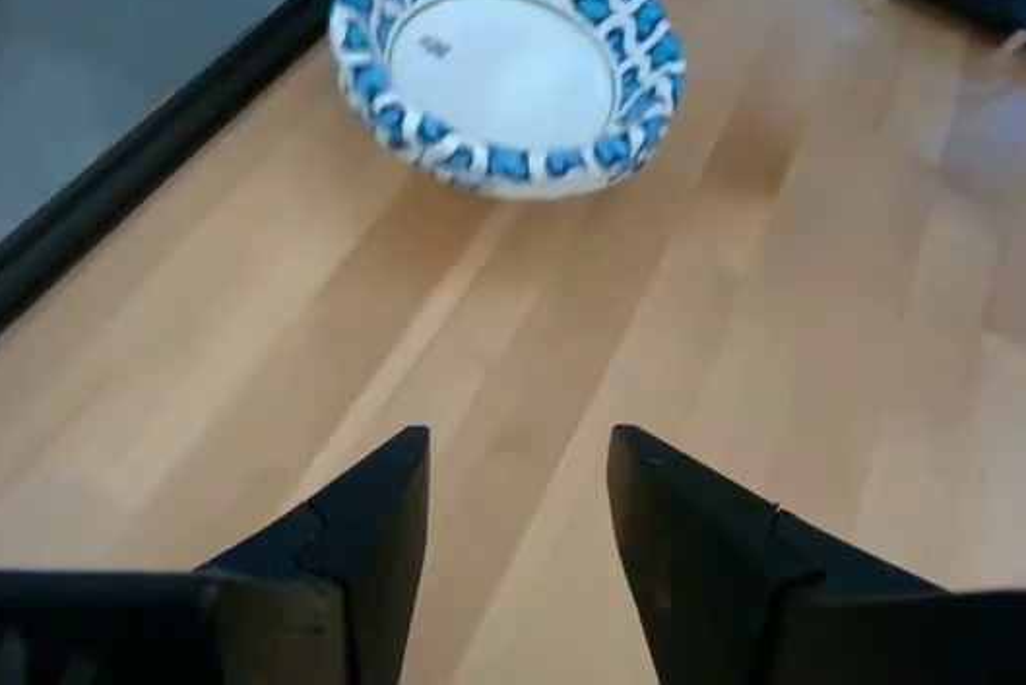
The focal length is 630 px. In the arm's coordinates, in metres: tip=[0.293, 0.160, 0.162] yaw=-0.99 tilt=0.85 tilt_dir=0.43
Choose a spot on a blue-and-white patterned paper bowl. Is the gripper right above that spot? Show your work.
Blue-and-white patterned paper bowl: at (513, 82)
Going straight down, the gripper lands at: (416, 580)
Offset right in the picture ≈ 0.043 m
Offset up in the picture ≈ 0.267 m
Picture right, in the arm's axes = (cos(yaw), sin(yaw)) = (cos(-0.99), sin(-0.99)) = (0.549, -0.836)
Picture up, in the arm's axes = (-sin(yaw), cos(yaw)) = (0.836, 0.549)
Move = offset right · picture right + offset up · picture up = 0.043 · (0.549, -0.836) + 0.267 · (0.836, 0.549) = (0.247, 0.111) m
New position = tip + move = (0.293, 0.160) + (0.247, 0.111) = (0.540, 0.271) m
Distance to move = √(0.247² + 0.111²) = 0.271 m
Lined up (within 0.02 m)? 0.271 ≥ 0.02, so no
